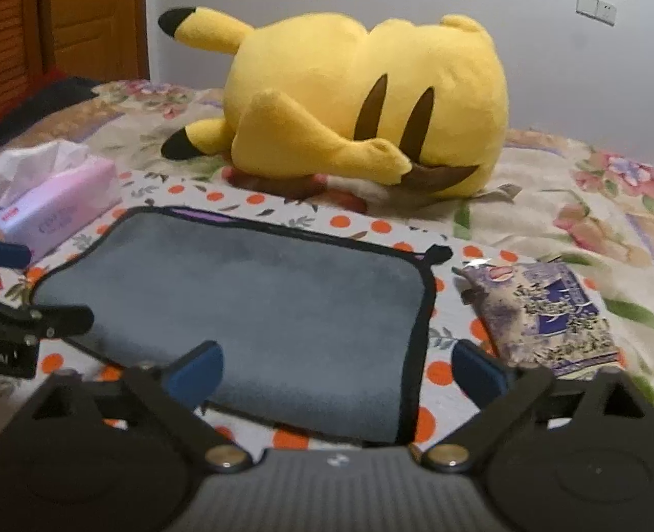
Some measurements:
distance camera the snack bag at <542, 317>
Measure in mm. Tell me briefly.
Estimated at 250 millimeters.
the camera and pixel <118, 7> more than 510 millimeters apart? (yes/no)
yes
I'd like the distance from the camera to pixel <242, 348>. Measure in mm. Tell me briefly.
Estimated at 234 millimeters.
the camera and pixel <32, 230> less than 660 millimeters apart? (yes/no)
yes
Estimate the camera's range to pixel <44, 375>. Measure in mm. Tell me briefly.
It's about 212 millimeters away.
